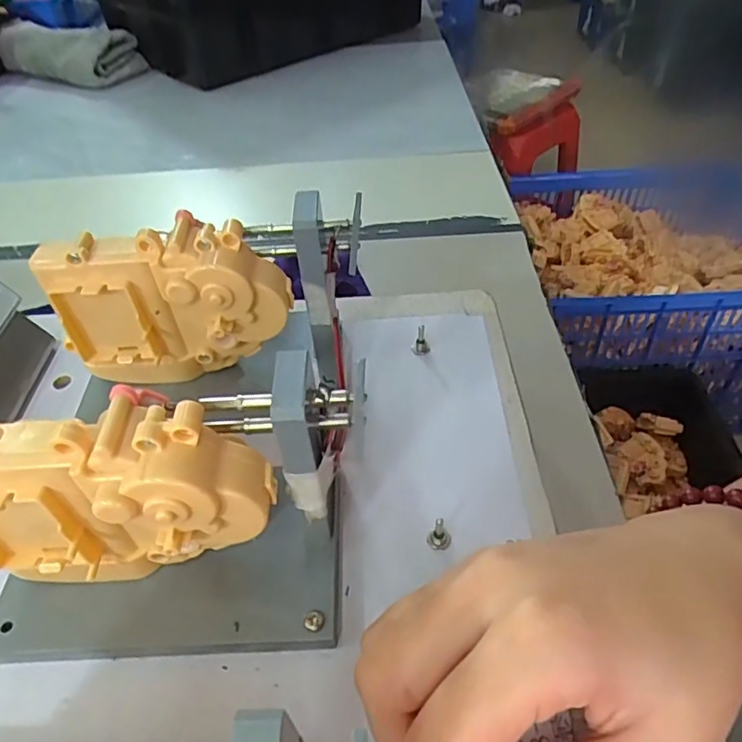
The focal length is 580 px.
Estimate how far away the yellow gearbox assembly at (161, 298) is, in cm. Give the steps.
Edge pixels: (41, 288), (291, 288)
True size ≈ 10.7 cm
Size in the image = 291 − 41 = 250 px
Depth = focal length × true size / size in the image = 580 × 10.7 / 250 = 24.8 cm
